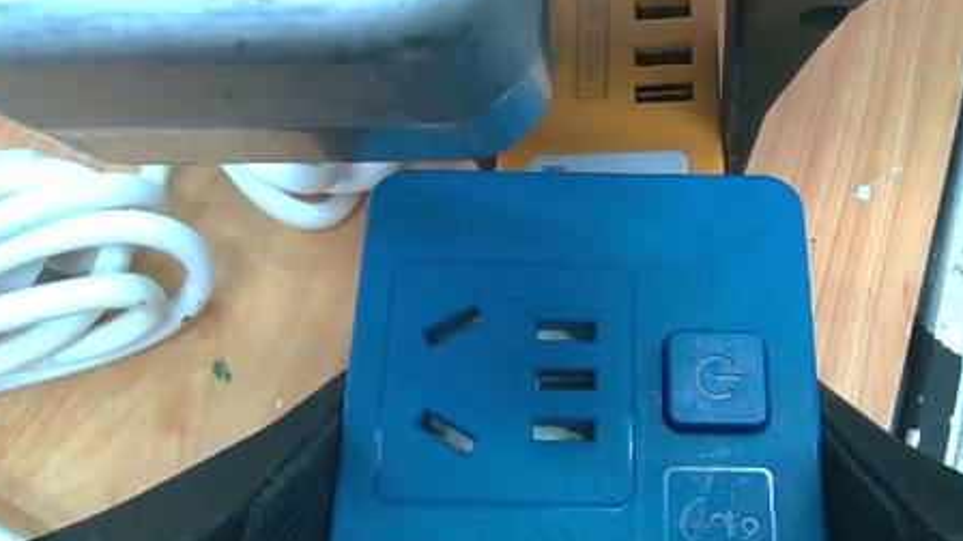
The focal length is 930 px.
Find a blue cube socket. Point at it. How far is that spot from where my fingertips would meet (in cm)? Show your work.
Where the fingertips would meet: at (588, 378), depth: about 14.9 cm
Blue cube socket: at (579, 477), depth: about 10.9 cm
Forward = object depth - fingertip depth = 10.9 - 14.9 = -4.0 cm
Right of the fingertips: about -0.1 cm
Down from the fingertips: about 0.7 cm
Distance = sqrt(forward^2 + right^2 + down^2) = sqrt((-4.0)^2 + (-0.1)^2 + 0.7^2) = 4.1 cm
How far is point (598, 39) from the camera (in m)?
0.211
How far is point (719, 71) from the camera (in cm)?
20.5
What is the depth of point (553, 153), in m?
0.200
